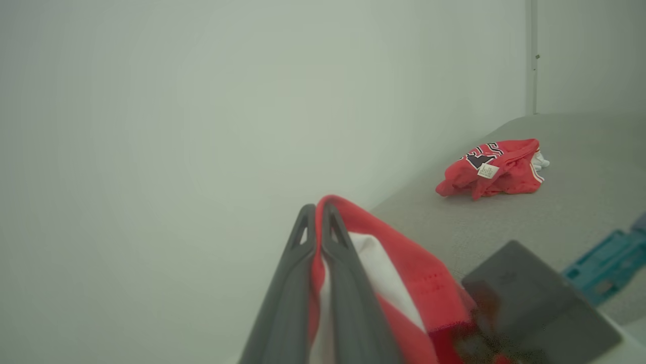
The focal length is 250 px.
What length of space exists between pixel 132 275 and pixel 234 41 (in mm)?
527

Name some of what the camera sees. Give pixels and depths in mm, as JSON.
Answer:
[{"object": "seat", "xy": [556, 228], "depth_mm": 400}]

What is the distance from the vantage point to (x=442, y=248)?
45.7 centimetres

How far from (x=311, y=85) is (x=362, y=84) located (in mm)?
173

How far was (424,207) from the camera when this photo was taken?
1.922 ft

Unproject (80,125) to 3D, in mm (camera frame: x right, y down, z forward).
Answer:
(-416, -112, 397)

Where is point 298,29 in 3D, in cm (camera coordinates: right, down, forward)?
(-6.4, -38.4, 57.6)

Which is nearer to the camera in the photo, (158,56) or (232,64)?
(158,56)

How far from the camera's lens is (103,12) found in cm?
38.0

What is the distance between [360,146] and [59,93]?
678mm

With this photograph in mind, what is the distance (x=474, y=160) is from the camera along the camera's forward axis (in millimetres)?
498

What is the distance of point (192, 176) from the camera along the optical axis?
1.699ft

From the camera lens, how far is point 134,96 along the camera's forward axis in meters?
0.432

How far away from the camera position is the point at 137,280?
19.58 inches

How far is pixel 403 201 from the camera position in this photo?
64.8 cm

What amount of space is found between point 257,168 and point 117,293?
38.6 cm

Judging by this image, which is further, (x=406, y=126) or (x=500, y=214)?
(x=406, y=126)

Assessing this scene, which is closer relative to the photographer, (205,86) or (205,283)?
(205,86)
